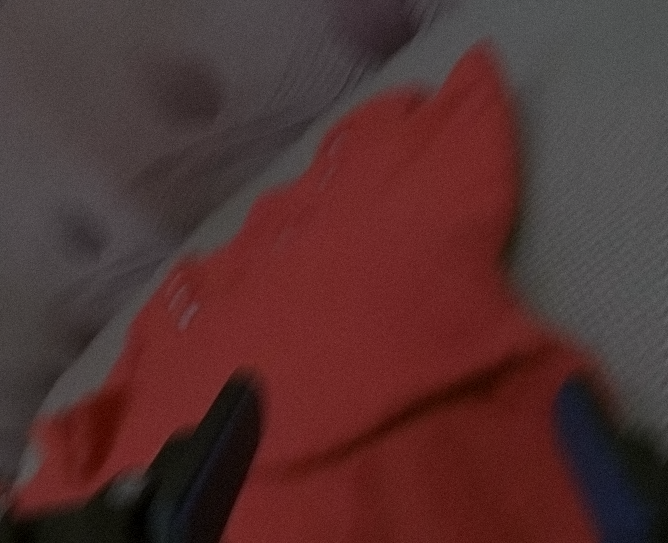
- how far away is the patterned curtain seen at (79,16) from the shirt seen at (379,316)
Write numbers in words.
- thirty-two centimetres
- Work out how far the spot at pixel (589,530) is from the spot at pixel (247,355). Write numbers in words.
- eighteen centimetres
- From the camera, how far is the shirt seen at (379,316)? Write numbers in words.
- nineteen centimetres
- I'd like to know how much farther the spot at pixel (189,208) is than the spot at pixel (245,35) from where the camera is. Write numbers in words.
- eleven centimetres
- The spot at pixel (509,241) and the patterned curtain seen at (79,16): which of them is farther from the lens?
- the patterned curtain seen at (79,16)
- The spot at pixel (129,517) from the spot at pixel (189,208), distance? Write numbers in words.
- forty-one centimetres
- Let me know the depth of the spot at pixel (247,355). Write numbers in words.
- twenty-five centimetres
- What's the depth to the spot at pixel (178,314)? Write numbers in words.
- thirty-seven centimetres
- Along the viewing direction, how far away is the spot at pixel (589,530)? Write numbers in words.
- ten centimetres
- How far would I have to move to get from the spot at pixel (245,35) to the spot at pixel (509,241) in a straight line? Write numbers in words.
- twenty-seven centimetres
